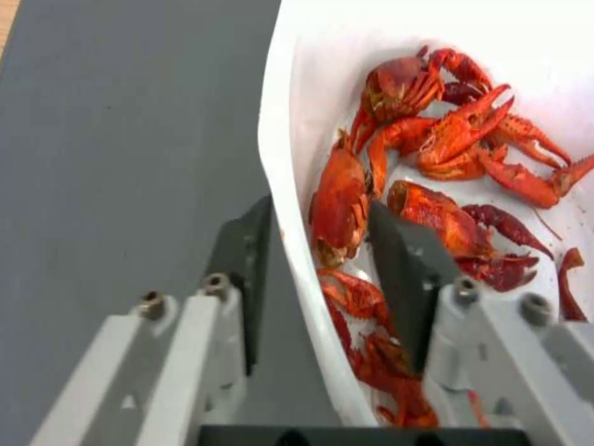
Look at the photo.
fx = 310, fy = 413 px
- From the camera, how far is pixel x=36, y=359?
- 16.3 cm
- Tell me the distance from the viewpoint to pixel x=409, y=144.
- 18.6 cm
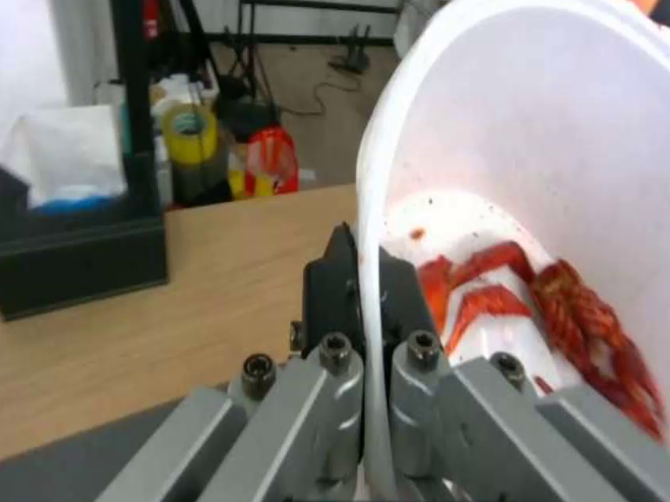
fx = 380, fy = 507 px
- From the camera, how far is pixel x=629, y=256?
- 21.5 cm
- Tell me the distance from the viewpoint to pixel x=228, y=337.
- 55.0 cm
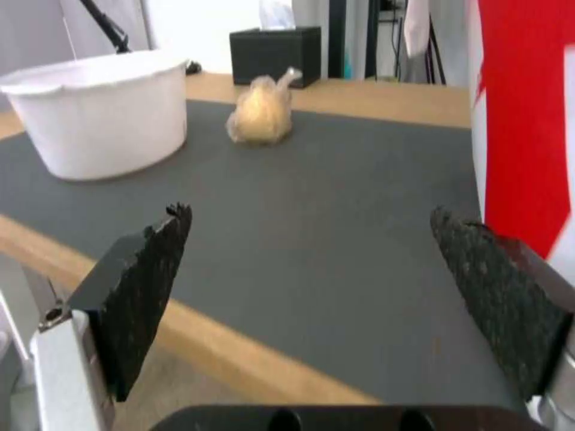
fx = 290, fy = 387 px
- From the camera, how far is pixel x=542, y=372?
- 7.4 cm
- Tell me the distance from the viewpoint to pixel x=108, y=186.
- 36.5 cm
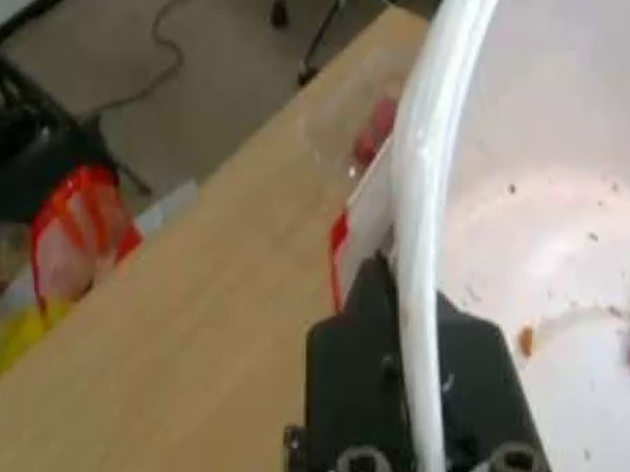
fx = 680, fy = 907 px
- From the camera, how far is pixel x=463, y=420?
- 11.1 cm
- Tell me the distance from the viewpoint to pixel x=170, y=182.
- 200.0 cm
